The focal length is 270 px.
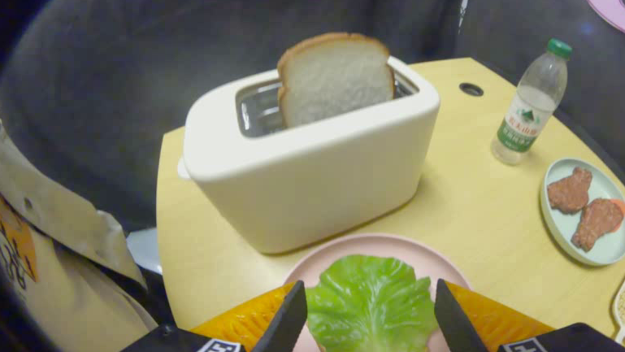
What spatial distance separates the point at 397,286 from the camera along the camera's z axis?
21.3 centimetres

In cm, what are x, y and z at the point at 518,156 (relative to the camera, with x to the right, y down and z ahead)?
(29.7, -3.6, 30.5)

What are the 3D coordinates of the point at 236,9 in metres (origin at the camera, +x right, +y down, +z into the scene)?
(-0.221, -0.460, 0.515)

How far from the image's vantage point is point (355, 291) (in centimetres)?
21.4

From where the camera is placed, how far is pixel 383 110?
184mm

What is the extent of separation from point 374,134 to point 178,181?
0.335 meters

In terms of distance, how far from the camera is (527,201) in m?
0.284

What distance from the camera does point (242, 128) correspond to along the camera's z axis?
7.74 inches

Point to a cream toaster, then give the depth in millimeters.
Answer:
(308,163), 186 millimeters

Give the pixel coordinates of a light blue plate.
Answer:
(605,249)

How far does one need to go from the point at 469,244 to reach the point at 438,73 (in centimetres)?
45.5

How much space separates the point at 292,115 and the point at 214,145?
0.064 metres

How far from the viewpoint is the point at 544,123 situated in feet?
0.791

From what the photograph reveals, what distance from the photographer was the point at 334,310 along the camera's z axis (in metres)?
0.205

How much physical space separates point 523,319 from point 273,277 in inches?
9.91

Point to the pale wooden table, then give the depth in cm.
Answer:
(470, 204), 29.9 cm

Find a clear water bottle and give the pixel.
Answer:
(531, 102)

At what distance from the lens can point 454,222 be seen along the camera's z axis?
288mm

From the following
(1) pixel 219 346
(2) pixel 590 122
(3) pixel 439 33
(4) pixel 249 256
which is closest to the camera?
(1) pixel 219 346

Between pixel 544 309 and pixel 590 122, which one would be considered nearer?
pixel 544 309

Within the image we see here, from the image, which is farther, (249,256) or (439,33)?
(439,33)

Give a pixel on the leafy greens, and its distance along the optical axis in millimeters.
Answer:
[370, 314], 198 millimeters
